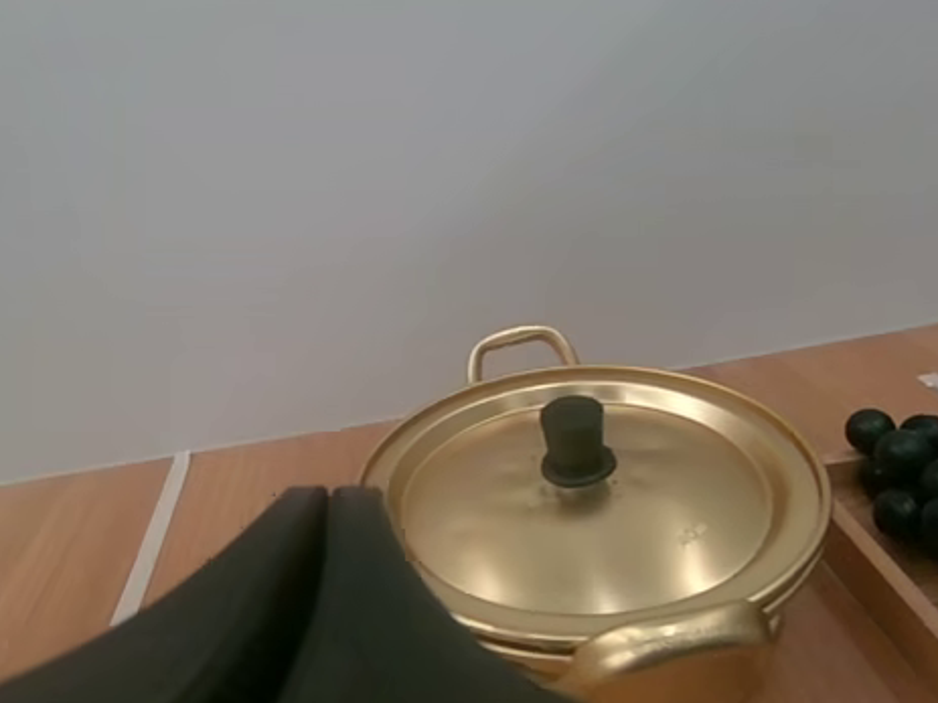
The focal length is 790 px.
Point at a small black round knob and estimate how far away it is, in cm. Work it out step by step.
Location: (578, 460)
Endpoints: (575, 395), (579, 486)
Size in pixels = sqrt((579 - 575)**2 + (486 - 395)**2) = 91 px
True size ~ 3.3 cm
Depth = focal length * true size / size in pixels = 790 * 3.3 / 91 = 28.6 cm
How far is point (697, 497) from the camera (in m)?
0.275
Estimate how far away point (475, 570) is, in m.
0.261
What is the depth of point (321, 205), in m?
0.456
